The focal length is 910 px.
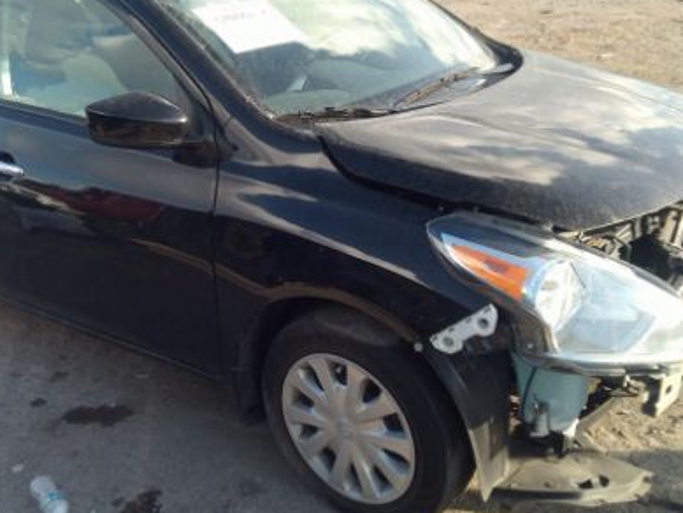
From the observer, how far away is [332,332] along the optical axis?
270 cm

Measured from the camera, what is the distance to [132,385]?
3.84 metres

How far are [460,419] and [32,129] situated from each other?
1.90 metres

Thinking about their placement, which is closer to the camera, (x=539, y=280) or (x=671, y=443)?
(x=539, y=280)

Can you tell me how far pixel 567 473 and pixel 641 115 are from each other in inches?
49.9

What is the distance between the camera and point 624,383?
260cm

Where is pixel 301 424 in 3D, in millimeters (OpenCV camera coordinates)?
(-132, 545, 2968)

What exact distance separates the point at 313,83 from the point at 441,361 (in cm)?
116

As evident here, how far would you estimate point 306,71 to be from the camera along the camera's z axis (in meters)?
3.20

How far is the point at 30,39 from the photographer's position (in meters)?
3.45

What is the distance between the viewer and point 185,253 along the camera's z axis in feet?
9.89

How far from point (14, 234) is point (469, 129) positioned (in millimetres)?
1819

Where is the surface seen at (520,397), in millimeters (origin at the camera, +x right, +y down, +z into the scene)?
(508, 402, 2622)

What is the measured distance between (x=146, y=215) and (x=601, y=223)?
1.47m

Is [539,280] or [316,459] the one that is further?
[316,459]

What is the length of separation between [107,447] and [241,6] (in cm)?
172

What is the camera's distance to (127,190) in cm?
309

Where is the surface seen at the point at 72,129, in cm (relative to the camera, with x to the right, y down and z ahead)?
(-97, -46, 324)

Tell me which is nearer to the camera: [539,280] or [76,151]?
[539,280]

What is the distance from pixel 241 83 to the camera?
2.98 meters

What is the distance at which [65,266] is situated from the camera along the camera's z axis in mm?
3419

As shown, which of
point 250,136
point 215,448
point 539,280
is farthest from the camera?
point 215,448

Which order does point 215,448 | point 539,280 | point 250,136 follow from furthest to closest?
point 215,448
point 250,136
point 539,280
